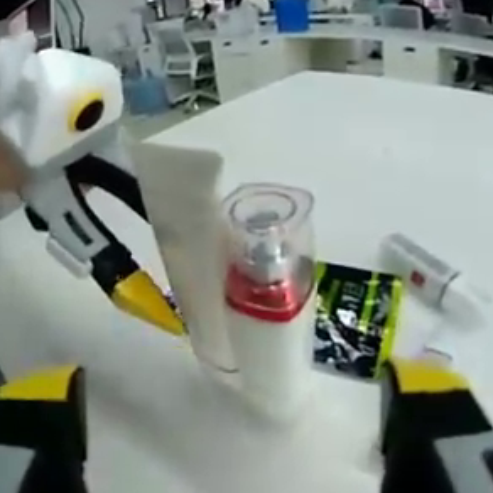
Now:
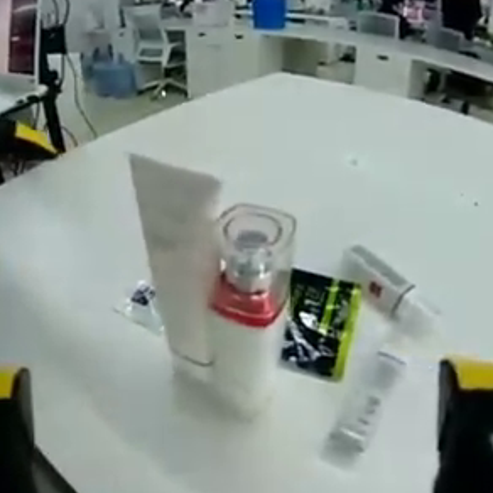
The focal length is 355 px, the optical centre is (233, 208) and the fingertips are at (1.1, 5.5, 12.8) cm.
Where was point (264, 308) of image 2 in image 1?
[285, 299]
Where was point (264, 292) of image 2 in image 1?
[283, 282]
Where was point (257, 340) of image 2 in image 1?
[281, 337]
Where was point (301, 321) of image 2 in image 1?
[339, 319]
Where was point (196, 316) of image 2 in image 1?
[217, 317]
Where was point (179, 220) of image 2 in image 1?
[187, 208]
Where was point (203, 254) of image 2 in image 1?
[213, 243]
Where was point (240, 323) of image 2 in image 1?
[261, 319]
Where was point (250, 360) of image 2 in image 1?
[277, 362]
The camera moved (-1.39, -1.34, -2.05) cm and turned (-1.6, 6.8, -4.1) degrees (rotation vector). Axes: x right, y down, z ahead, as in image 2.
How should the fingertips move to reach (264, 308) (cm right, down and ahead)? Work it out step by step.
In image 1: (285, 299)
Lens distortion: small
Without the rotation = (285, 299) rotated by (1.6, -6.8, 4.1) degrees = (236, 290)
Shift in x = 236 - 264 = -28 px
Pixels from centre = 236 - 233 = 3 px
Depth = (focal length · move right - pixels from centre · move ahead) / shift = (355 · (-1.39) - 3 · (-2.05)) / (-28) = (-493.45 - (-6.15)) / (-28) = -487.3 / (-28) = 17.4 cm
Right of the camera = (x - centre x) · depth / focal length = (264 - 233) · 17.4 / 355 = 1.5 cm
Down from the camera = (y - centre y) · depth / focal length = (308 - 208) · 17.4 / 355 = 4.9 cm
From the fingertips = (right, down, depth) - fingertips = (1.5, 4.9, 17.4) - (1.1, 5.5, 12.8) = (0.4, -0.6, 4.6) cm
Between the fingers? no
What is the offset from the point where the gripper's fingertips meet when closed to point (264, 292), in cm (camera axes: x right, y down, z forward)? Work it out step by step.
In image 1: (283, 282)
Lens distortion: small
Without the rotation = (283, 282) rotated by (1.6, -6.8, 4.1) degrees = (235, 273)
Shift in x = 235 - 264 = -29 px
Pixels from centre = 235 - 233 = 2 px
Depth = (focal length · move right - pixels from centre · move ahead) / shift = (355 · (-1.39) - 2 · (-2.05)) / (-29) = (-493.45 - (-4.1)) / (-29) = -489.35 / (-29) = 16.9 cm
Right of the camera = (x - centre x) · depth / focal length = (264 - 233) · 16.9 / 355 = 1.5 cm
Down from the camera = (y - centre y) · depth / focal length = (292 - 208) · 16.9 / 355 = 4.0 cm
From the fingertips = (right, down, depth) - fingertips = (1.5, 4.0, 16.9) - (1.1, 5.5, 12.8) = (0.4, -1.5, 4.1) cm
Between the fingers? no
